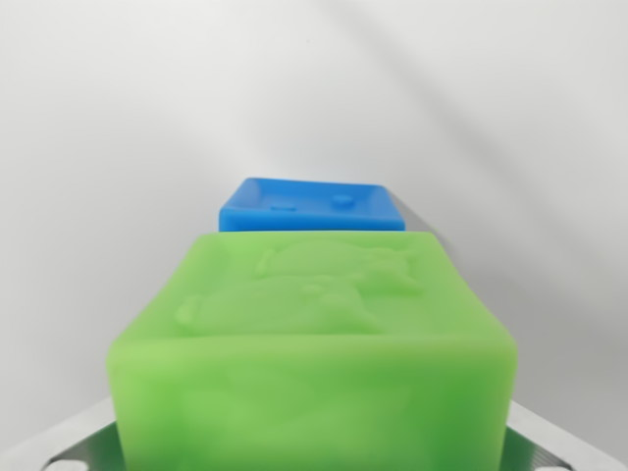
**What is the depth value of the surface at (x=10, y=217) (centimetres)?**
19 centimetres from the camera.

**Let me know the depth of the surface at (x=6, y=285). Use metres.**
Its depth is about 0.19 metres.

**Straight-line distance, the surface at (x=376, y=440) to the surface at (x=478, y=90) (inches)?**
It comes to 5 inches.

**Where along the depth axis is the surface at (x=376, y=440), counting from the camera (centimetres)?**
About 7 centimetres from the camera.

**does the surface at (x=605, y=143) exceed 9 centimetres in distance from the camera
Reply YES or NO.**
YES

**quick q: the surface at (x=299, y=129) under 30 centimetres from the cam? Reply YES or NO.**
YES

